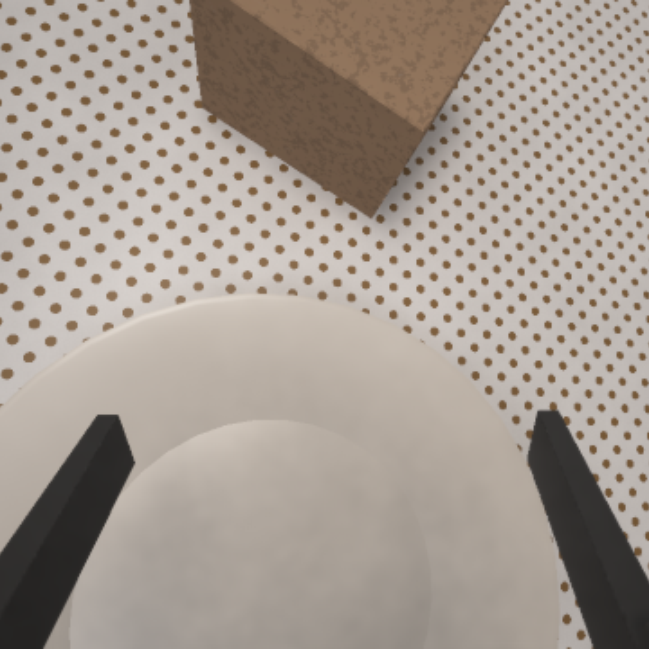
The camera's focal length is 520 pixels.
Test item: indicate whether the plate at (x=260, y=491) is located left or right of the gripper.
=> left
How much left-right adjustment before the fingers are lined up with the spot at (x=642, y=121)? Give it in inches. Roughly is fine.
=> right: 7in
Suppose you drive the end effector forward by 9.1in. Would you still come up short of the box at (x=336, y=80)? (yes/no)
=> no
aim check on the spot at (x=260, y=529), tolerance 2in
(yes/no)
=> no
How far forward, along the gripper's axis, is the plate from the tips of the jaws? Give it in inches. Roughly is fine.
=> 2in
